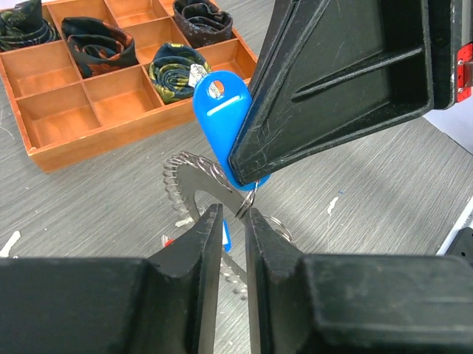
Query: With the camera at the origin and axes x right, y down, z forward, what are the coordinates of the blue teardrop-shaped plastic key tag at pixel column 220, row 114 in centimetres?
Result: (-0.6, -2.3, 10.3)
